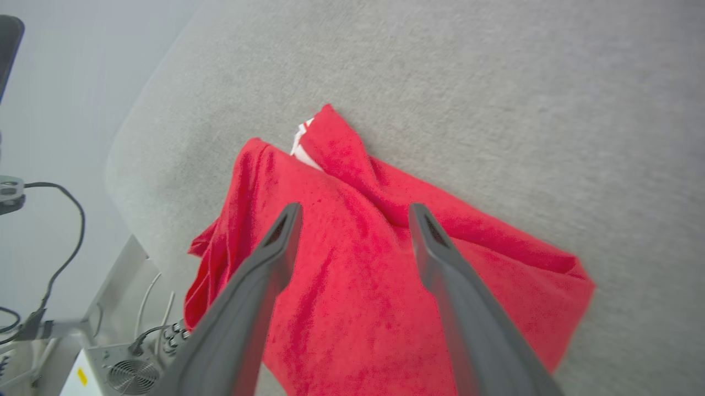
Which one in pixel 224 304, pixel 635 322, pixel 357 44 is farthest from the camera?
pixel 357 44

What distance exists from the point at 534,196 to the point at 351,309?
0.400ft

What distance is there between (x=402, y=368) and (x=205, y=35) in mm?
512

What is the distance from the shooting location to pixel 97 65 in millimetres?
552

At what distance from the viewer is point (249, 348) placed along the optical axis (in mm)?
62

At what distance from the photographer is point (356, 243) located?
0.508 ft

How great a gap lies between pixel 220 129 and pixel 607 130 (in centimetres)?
33.4

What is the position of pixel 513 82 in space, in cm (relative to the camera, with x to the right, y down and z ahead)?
(11.0, -7.7, 17.9)

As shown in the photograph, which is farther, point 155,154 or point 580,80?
point 155,154

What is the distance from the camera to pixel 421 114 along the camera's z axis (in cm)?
19.9

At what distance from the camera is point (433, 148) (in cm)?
18.6

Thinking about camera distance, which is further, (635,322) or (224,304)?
(635,322)

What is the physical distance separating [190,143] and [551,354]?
1.221ft

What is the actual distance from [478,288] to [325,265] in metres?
0.10

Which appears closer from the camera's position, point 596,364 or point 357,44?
point 596,364

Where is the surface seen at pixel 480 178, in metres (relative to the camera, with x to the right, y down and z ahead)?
(0.080, -0.010, 0.167)

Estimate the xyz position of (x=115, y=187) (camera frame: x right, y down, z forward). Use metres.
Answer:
(-0.334, -0.010, 0.371)

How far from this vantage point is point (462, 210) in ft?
0.51

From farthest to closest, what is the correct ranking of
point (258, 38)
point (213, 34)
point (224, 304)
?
1. point (213, 34)
2. point (258, 38)
3. point (224, 304)

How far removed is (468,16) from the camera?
0.22m

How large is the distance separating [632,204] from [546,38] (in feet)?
0.41

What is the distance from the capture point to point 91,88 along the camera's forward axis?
56.8 cm

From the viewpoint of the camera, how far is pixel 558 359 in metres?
0.12
